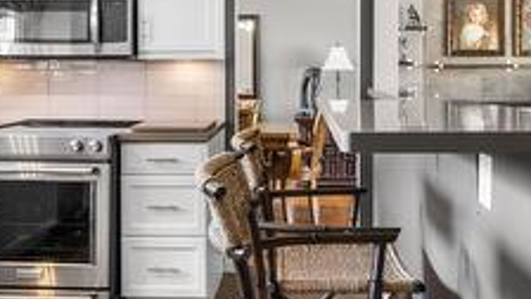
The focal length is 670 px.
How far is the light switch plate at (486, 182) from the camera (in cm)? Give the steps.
Edges: (485, 154), (484, 209)
Physical size ~ 12.2 cm
Size in the image = sqrt((485 - 484)**2 + (209 - 154)**2) = 55 px
Depth = focal length * physical size / size in the image = 670 * 12.2 / 55 = 148.6 cm
